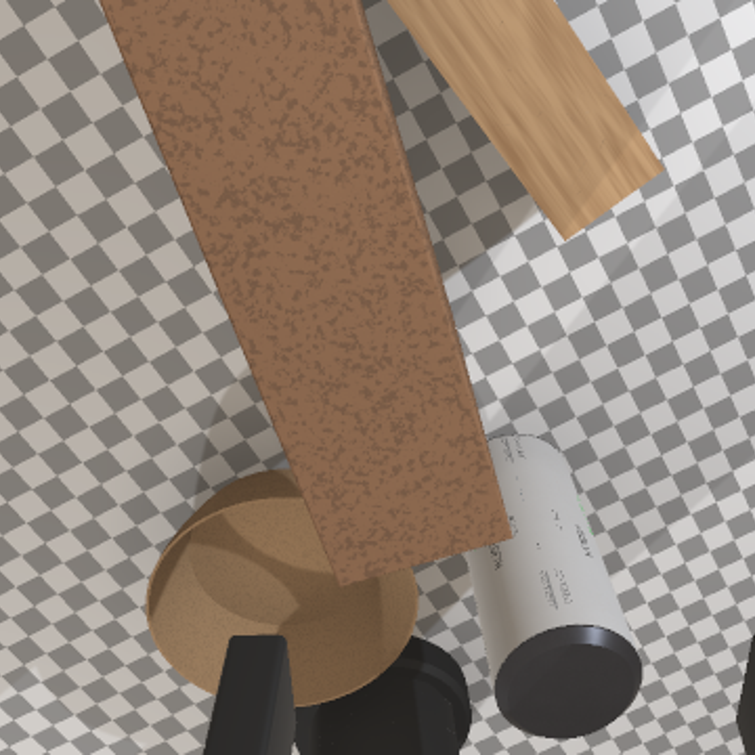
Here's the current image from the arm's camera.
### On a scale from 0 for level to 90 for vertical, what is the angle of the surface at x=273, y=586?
about 0 deg

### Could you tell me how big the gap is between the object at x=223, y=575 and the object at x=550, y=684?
about 2.4 centimeters

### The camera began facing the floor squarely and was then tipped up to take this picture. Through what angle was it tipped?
about 28 deg

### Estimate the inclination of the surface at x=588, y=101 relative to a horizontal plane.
about 0 deg

